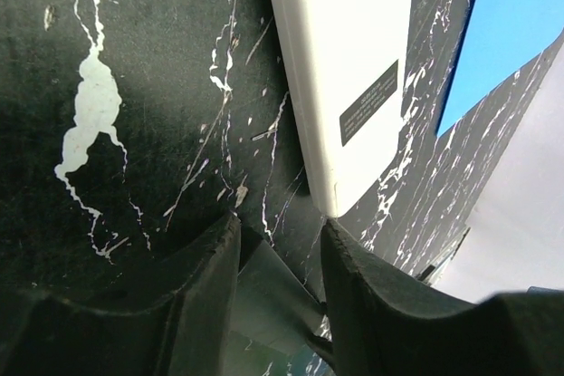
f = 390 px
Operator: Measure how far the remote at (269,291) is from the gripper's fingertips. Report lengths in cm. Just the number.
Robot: 6.1
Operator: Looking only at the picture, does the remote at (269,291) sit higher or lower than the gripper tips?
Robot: lower
